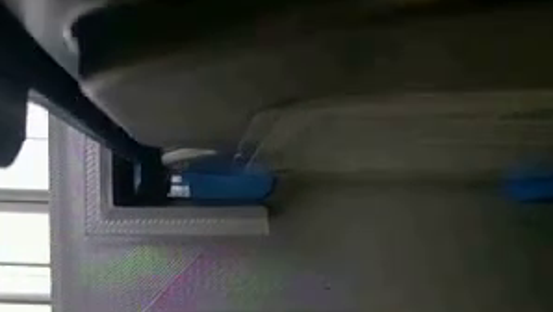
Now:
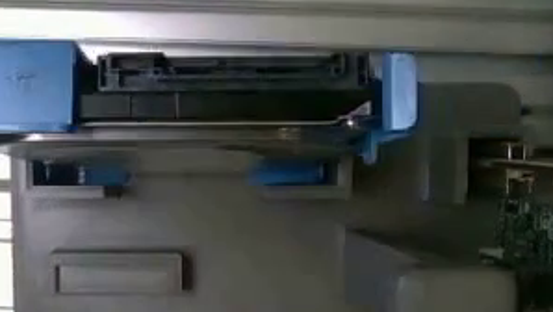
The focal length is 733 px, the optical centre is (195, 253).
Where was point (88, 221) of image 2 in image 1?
[196, 269]
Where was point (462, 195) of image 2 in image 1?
out of view
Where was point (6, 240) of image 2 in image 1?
[39, 302]
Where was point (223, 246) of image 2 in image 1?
out of view
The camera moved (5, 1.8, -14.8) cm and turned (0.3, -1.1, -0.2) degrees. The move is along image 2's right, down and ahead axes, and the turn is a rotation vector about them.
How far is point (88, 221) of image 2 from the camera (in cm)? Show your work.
Match in image 1: (196, 269)
Lens distortion: small
With the camera's turn undone = (196, 269) rotated by (-0.3, 1.1, 0.2) degrees = (210, 273)
Disparity in x = 210 - 88 = 122 px
Pixels from centre = 210 - 195 = 15 px
Depth = (focal length * move right - pixels from centre * move ahead) / disparity = (733 * 5 - 15 * (-14.8)) / 122 = (3665 - (-222)) / 122 = 3887 / 122 = 31.9 cm
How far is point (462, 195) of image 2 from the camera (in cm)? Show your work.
Match in image 1: out of view, so can't triangulate
Estimated depth: about 27.3 cm
